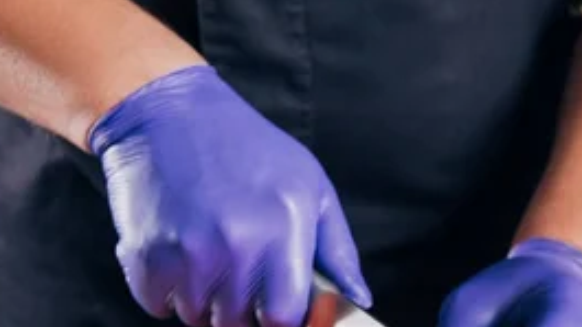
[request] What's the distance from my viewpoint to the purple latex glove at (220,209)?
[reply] about 1.36 m
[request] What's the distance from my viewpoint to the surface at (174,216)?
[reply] about 1.37 m
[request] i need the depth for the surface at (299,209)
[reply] about 1.37 m
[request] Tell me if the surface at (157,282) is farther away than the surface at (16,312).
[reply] nope
